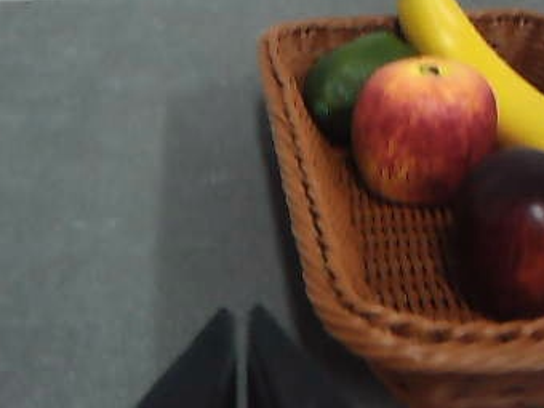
[request] For the surface at <412, 103> and the green fruit at pixel <351, 76>, which is farther from the camera? Reply in plain English.
[reply] the green fruit at pixel <351, 76>
[request] Depth to the red-yellow apple at pixel <421, 130>, please. Roughly is fine. Reply in plain English.
[reply] Maybe 0.33 metres.
[request] Of the surface at <228, 55> and the surface at <456, 317>, which is a longer way from the camera? Reply in plain English.
[reply] The surface at <228, 55> is farther.
[request] From where the camera stands, is the surface at <528, 317> or the surface at <256, 140> closer? Reply in plain English.
[reply] I'd say the surface at <528, 317>.
[request] what's the real distance the surface at <228, 55> to the surface at <316, 352>
Roughly is fine. Reply in plain English.
[reply] About 0.33 metres apart.
[request] Depth reading at the plum at pixel <528, 231>? Roughly is fine. Reply in plain English.
[reply] That's 0.27 metres.
[request] Estimate the true distance between the green fruit at pixel <351, 76> and the plum at pixel <528, 231>. Roughly is fine. Reply in plain English.
[reply] Just about 0.15 metres.
[request] Depth of the surface at <136, 5> from the viewer? Roughly is fine. Reply in plain English.
[reply] Around 0.67 metres.
